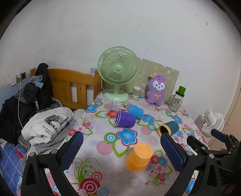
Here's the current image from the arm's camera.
the purple cup at pixel [124, 119] span: 9.2 centimeters.
width (the purple cup at pixel [124, 119]): 6.3 centimeters.
est. distance the orange cup at pixel [139, 157] to the purple cup at pixel [124, 119]: 17.6 centimeters.
